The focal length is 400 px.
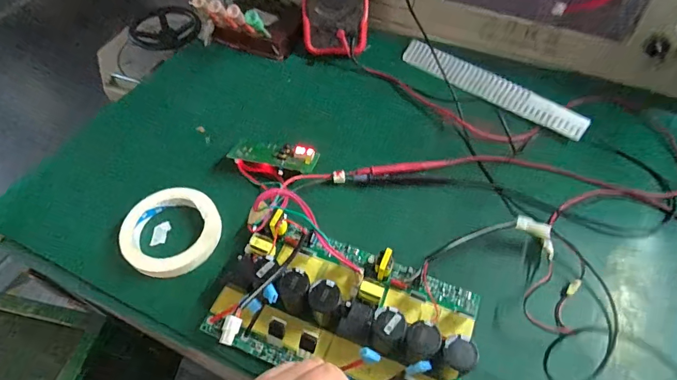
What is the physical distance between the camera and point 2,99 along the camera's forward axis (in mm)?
1924

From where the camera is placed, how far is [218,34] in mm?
630

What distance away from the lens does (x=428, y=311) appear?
38.8 centimetres

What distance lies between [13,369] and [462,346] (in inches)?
20.61

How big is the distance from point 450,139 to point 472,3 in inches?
8.48

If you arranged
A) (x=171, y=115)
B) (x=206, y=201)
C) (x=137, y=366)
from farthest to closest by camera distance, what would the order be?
(x=137, y=366) > (x=171, y=115) > (x=206, y=201)

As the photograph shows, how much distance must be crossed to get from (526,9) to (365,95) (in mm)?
251

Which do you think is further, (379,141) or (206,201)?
(379,141)

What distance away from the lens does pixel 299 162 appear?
1.583 feet

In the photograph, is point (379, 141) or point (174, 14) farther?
point (174, 14)

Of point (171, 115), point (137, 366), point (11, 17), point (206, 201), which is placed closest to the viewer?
point (206, 201)

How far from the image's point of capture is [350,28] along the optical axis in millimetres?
595

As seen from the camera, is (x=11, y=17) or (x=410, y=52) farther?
(x=11, y=17)

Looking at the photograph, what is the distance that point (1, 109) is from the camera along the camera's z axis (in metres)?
1.91

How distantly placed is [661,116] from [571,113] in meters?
0.14

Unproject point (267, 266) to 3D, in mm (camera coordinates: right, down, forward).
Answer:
(-65, 70, 365)

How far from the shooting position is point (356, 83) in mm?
602

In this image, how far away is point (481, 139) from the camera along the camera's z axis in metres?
0.53

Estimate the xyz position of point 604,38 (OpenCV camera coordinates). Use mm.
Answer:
(358, -204, 535)

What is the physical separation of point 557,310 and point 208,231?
0.37 metres

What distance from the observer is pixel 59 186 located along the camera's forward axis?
18.04 inches

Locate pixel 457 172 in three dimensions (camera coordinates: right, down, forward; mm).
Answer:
(145, -22, 482)

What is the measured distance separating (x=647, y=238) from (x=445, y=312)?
0.834ft
